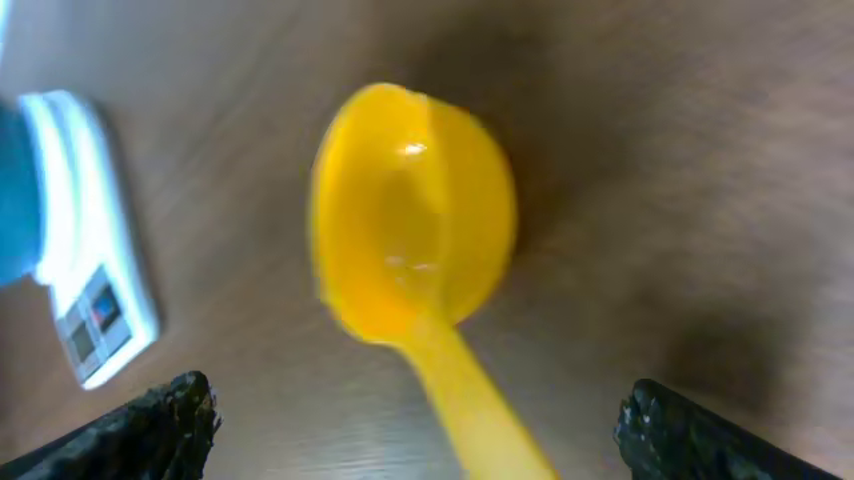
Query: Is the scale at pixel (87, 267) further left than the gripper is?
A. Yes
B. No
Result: A
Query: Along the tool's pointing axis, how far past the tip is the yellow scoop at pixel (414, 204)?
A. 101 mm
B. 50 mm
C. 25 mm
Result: B
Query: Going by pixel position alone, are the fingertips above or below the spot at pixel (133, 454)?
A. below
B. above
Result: B
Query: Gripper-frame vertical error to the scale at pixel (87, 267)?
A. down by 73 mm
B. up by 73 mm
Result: A
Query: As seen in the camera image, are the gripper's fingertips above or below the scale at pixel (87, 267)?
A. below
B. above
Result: A
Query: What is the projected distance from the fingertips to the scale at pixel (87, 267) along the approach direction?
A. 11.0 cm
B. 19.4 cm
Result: B
